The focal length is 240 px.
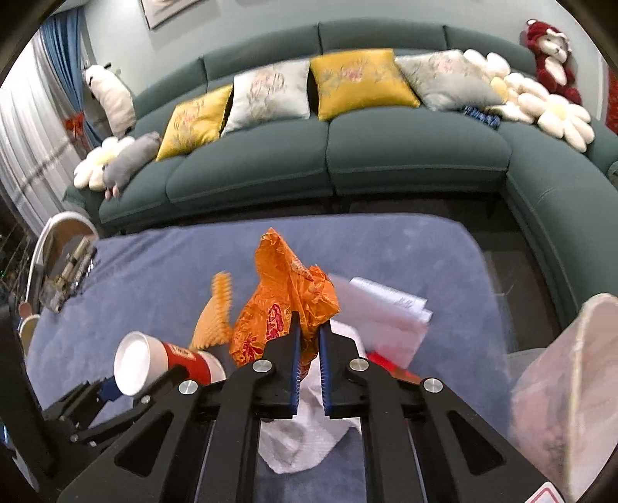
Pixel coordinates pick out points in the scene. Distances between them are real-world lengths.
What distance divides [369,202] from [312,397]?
38.01 inches

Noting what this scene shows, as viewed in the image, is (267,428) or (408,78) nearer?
(267,428)

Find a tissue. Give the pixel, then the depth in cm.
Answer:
(304,437), 17.2 cm

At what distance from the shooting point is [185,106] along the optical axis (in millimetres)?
1023

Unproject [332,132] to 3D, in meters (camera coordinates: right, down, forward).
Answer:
(0.078, -0.460, 0.782)

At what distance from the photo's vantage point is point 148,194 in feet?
2.992

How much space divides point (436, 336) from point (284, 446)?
0.199 metres

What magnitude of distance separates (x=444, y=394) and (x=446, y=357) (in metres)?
0.199

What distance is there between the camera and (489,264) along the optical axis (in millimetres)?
730

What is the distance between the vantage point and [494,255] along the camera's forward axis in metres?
0.748

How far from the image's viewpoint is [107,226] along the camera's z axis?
3.390 ft

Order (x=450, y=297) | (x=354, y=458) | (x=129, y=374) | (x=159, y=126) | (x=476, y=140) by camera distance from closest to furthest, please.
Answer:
(x=129, y=374) < (x=354, y=458) < (x=450, y=297) < (x=476, y=140) < (x=159, y=126)

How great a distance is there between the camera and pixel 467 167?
2.117 feet

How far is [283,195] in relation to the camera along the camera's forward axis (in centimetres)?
86.4

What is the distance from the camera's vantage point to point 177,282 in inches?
14.67

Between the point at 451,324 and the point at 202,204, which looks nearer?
the point at 451,324

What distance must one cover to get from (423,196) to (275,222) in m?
0.864

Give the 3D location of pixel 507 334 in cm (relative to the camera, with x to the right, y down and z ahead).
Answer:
(24.5, 9.2, 21.3)

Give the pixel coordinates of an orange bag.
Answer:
[286, 305]
